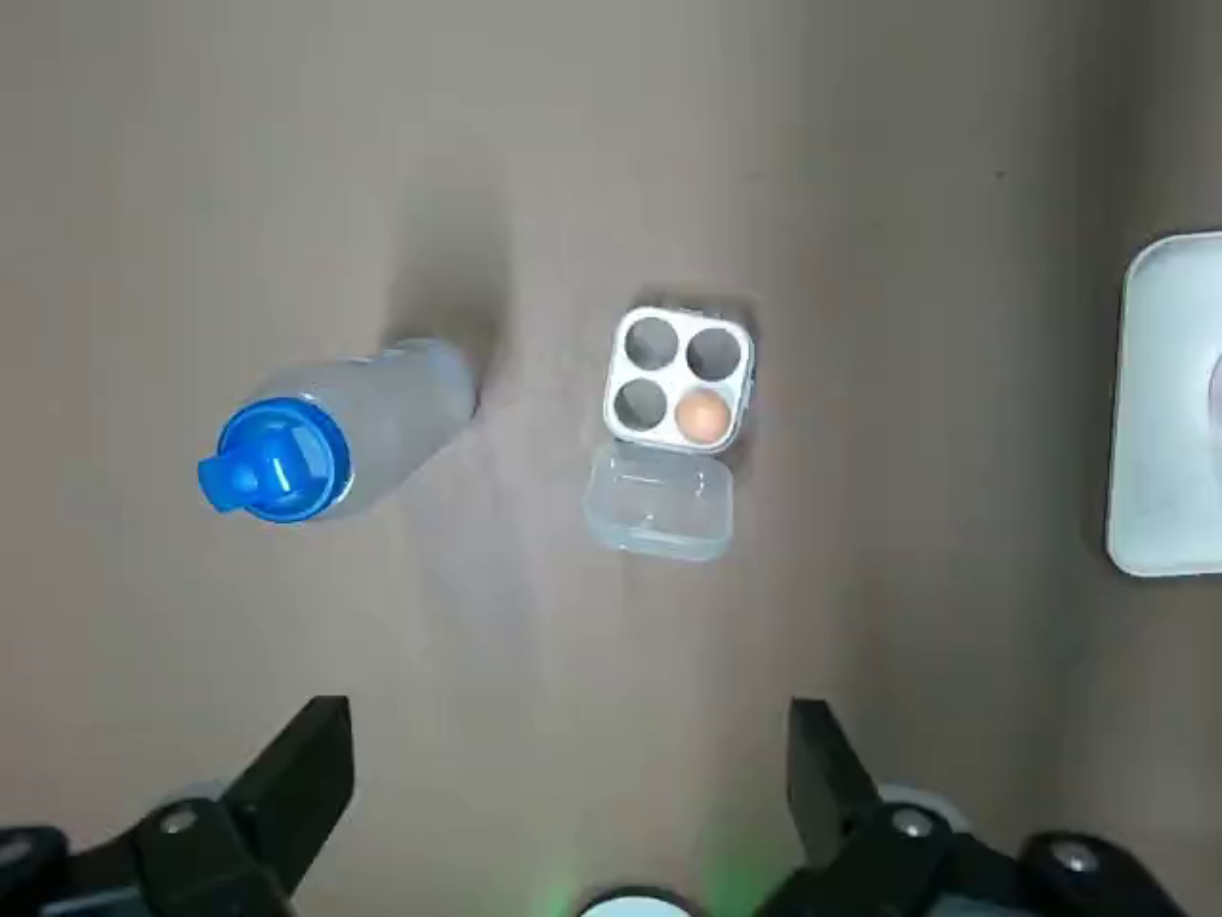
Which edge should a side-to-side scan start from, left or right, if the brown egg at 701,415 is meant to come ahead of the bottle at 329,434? right
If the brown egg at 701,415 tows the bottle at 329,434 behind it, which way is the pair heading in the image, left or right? right
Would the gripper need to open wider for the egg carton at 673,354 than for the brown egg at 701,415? yes
